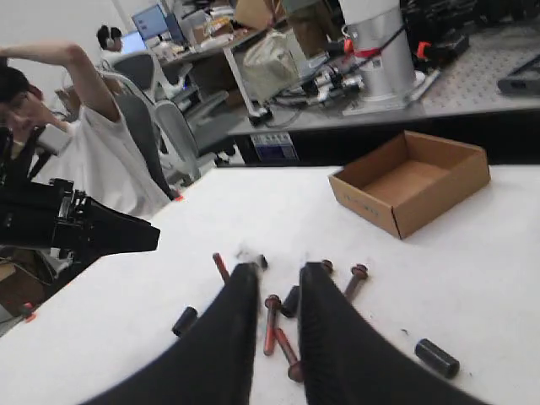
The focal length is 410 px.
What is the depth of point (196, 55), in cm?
361.5
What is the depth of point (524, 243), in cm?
43.4
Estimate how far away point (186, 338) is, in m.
0.080
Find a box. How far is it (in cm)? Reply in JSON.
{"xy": [411, 181], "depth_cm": 61.2}
